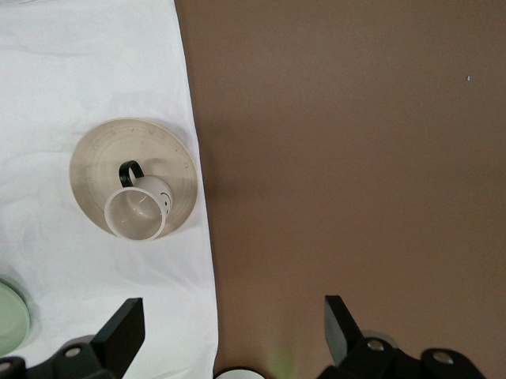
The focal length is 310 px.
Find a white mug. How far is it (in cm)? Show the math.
Location: (136, 211)
Edge pixels: (126, 238), (150, 176)
Size in pixels = √((150 − 126)² + (238 − 176)²) = 66 px
Physical size ≈ 11.2 cm
Distance = focal length × physical size ÷ size in pixels = 310 × 11.2 ÷ 66 = 52.6 cm
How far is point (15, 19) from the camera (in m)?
0.482
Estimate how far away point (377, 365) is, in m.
0.094
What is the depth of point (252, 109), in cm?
53.1
